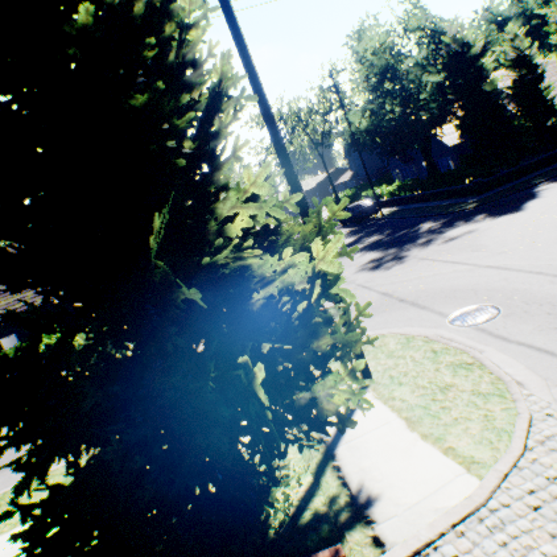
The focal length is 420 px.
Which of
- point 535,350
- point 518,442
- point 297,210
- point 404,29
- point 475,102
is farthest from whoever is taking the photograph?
point 404,29

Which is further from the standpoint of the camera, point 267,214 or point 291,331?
point 267,214

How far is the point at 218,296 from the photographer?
5.29 meters

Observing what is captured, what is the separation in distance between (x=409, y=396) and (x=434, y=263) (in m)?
8.56

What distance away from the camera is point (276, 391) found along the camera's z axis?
15.6 feet

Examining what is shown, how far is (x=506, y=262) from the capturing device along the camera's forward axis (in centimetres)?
1223

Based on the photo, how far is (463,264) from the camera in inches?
533

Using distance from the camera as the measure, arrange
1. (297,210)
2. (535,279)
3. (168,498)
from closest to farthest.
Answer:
1. (168,498)
2. (297,210)
3. (535,279)

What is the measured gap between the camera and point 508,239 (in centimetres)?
1425

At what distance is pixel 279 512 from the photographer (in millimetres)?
6038

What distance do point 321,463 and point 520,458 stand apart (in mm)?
2727

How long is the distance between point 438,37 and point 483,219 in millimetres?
17618

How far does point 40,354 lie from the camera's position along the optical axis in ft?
16.3

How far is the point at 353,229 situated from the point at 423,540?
29.3 m

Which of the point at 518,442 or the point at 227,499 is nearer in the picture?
the point at 227,499

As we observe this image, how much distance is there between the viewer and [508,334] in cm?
837

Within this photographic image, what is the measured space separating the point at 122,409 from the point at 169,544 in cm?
170

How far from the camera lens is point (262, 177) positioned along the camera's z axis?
4.76 metres

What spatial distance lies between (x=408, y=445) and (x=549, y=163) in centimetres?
2630

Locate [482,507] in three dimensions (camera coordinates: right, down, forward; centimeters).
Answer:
(225, 248, 495)

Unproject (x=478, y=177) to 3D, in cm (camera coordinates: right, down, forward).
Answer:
(1233, -630, 2527)

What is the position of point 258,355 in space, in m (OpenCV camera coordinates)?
(-0.21, 0.78, 4.55)

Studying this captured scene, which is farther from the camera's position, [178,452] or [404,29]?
[404,29]
